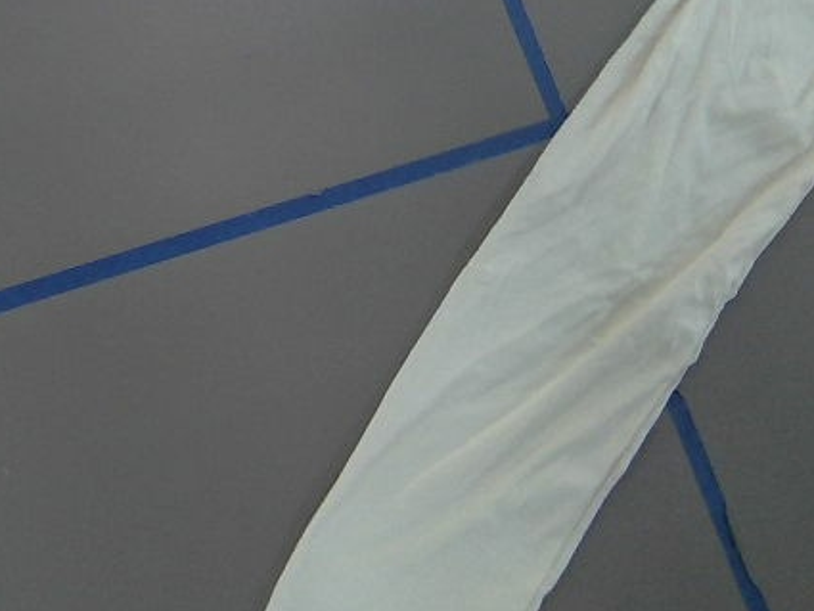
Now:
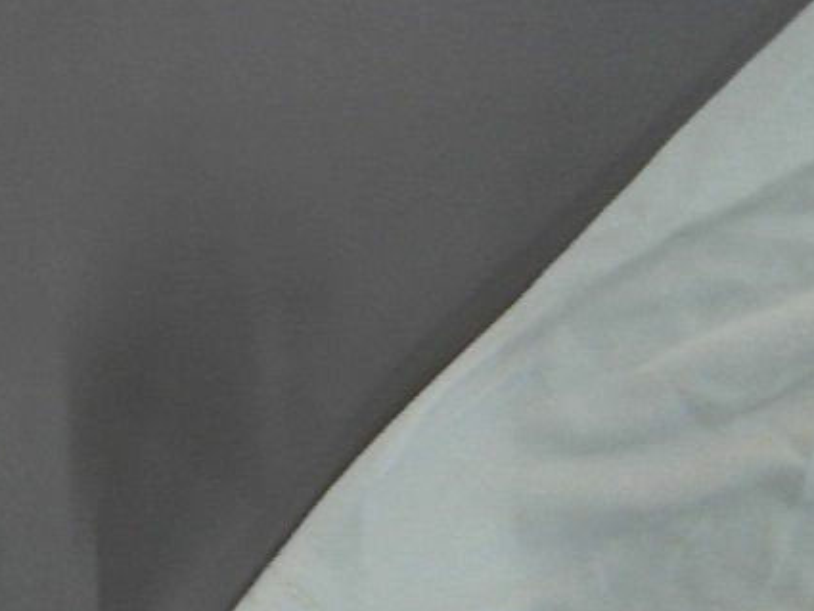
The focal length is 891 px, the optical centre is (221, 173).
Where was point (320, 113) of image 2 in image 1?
[240, 419]
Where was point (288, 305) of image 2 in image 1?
[248, 505]
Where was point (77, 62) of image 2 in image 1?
[136, 427]
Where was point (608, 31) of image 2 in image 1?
[355, 347]
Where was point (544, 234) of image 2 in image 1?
[351, 443]
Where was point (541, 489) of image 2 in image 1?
[377, 558]
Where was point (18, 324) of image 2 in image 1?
[139, 544]
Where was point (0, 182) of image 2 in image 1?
[118, 486]
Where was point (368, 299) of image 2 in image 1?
[281, 494]
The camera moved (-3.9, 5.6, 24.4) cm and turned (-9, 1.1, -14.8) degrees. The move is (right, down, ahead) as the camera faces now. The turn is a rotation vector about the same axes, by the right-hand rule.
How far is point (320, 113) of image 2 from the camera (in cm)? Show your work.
Same point in image 1: (240, 419)
Lens distortion: small
Corrected for the turn = (240, 419) rotated by (9, -1.1, 14.8) degrees = (179, 270)
Parallax in y = 270 − 113 = 157 px
Pixels from centre = 270 − 173 = 97 px
Depth = (focal length × move down − pixels from centre × move ahead) ÷ parallax = (891 × 5.6 − 97 × 24.4) ÷ 157 = (4989.6 − 2366.8) ÷ 157 = 2622.8 ÷ 157 = 16.7 cm
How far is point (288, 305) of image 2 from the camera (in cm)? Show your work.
Same point in image 1: (248, 505)
Lens distortion: small
Corrected for the turn = (248, 505) rotated by (9, -1.1, 14.8) degrees = (166, 349)
Parallax in x = 166 − 288 = -122 px
Pixels from centre = 166 − 221 = -55 px
Depth = (focal length × move right − pixels from centre × move ahead) ÷ parallax = (891 × (-3.9) − (-55) × 24.4) ÷ (-122) = (-3474.9 − (-1342)) ÷ (-122) = -2132.9 ÷ (-122) = 17.5 cm
